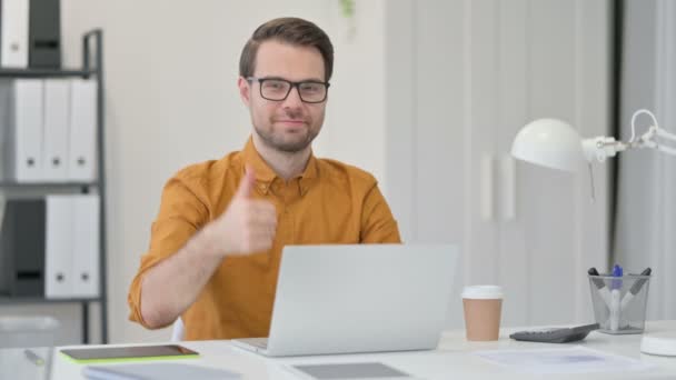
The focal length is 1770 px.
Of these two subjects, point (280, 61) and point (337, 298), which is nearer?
point (337, 298)

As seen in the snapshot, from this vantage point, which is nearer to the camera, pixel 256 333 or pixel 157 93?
pixel 256 333

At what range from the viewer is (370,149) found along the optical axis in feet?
19.5

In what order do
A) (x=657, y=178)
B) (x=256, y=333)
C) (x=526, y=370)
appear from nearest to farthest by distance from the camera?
(x=526, y=370), (x=256, y=333), (x=657, y=178)

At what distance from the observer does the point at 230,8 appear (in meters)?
6.66

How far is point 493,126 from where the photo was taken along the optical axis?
6.02m

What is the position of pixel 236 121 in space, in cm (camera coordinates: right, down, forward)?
(-38, -26, 668)

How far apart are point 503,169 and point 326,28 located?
1094 millimetres

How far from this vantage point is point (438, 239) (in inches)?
234

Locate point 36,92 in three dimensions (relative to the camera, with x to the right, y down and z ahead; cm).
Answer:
(-101, -32, 593)

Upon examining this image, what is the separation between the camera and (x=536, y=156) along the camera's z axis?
11.4 feet

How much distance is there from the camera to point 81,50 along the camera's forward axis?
6.37 m

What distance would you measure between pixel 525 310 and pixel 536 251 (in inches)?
8.2

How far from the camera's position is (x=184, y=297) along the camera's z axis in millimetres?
3383

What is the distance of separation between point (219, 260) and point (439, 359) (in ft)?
1.61

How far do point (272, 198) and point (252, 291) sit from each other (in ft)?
0.78

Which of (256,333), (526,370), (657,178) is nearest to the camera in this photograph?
(526,370)

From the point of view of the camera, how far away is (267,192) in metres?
3.96

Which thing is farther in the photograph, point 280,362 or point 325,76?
point 325,76

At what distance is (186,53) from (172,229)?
2.96m

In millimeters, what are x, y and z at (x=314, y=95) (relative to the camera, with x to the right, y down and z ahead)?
(-52, -208, 3887)

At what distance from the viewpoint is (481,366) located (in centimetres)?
293

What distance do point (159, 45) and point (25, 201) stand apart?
0.90 meters
